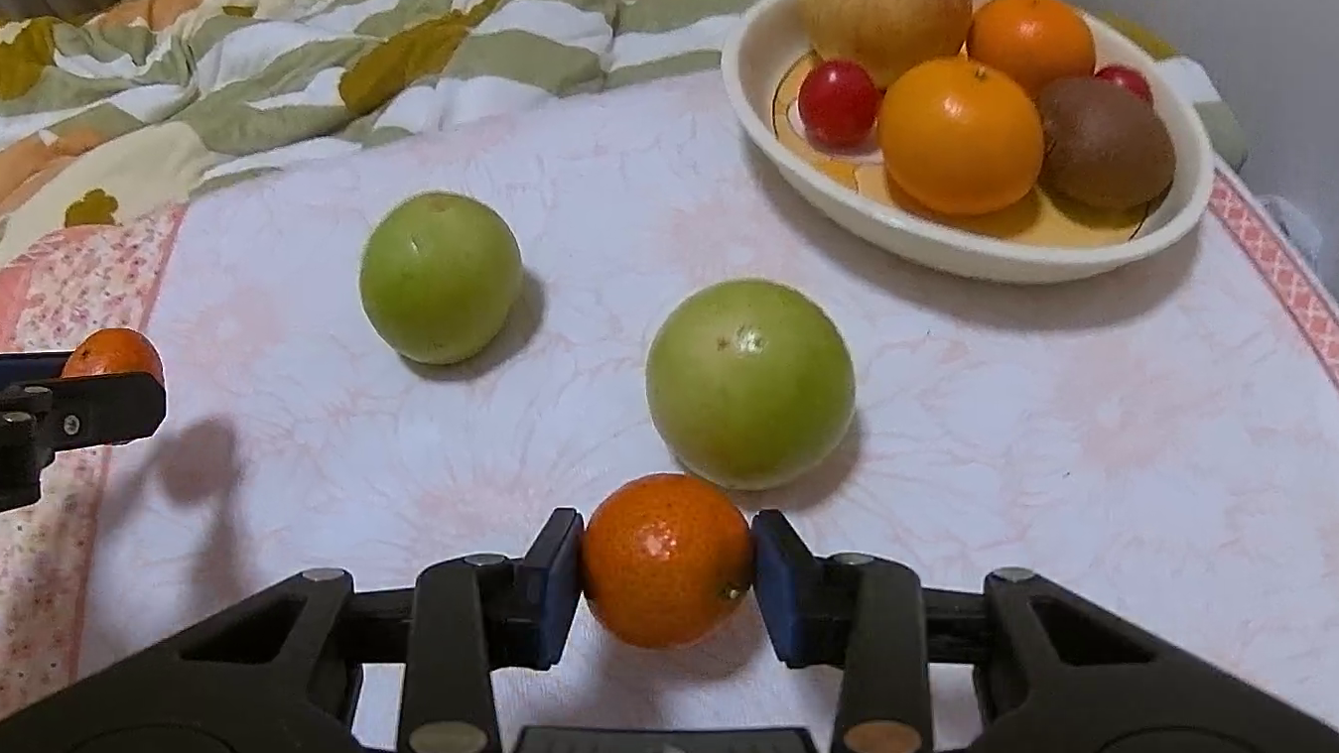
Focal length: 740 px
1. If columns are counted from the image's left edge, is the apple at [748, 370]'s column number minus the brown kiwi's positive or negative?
negative
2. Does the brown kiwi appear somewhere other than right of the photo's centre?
no
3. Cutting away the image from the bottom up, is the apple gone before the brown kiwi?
yes
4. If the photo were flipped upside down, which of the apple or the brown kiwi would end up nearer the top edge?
the apple
